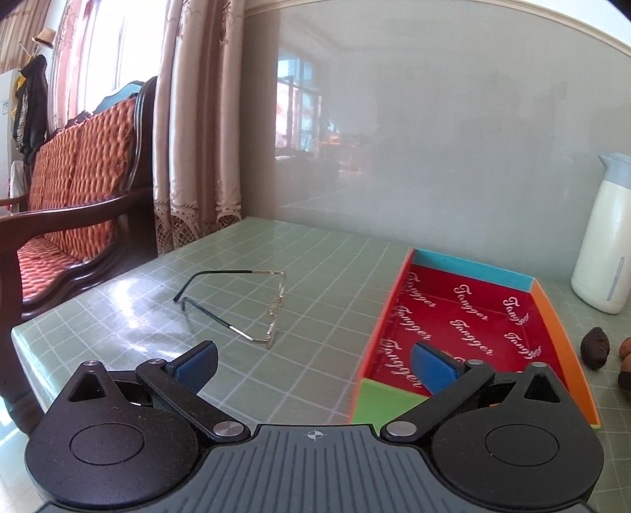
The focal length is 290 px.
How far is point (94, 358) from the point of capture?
0.673ft

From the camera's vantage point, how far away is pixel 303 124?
56.8 cm

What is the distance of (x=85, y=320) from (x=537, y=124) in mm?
740

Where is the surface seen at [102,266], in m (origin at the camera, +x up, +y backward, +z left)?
(0.018, -0.601, 0.533)

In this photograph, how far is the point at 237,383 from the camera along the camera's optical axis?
21.1 cm

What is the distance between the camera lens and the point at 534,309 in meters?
0.266

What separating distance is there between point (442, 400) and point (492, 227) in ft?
1.705

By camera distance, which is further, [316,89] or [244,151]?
[244,151]

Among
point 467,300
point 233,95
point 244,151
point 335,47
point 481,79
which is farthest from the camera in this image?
point 244,151

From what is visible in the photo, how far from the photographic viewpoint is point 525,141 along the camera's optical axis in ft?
1.288

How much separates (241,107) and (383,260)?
0.494 meters

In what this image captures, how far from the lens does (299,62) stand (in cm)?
51.5

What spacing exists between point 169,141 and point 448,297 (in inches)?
23.70

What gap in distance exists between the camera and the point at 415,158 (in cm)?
50.2

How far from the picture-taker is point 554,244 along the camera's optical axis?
0.427 meters

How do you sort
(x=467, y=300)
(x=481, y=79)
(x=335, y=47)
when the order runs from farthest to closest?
(x=335, y=47) → (x=481, y=79) → (x=467, y=300)

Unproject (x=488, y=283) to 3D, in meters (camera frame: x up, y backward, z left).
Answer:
(-0.011, -0.314, -0.209)

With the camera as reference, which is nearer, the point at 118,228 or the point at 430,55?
the point at 430,55

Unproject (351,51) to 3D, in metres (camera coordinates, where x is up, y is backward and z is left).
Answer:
(0.443, -0.465, -0.072)

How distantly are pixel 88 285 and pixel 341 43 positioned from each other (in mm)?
787

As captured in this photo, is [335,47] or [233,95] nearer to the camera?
[335,47]

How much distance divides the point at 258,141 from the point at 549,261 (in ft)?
2.216

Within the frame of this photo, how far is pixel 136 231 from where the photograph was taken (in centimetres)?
64.1
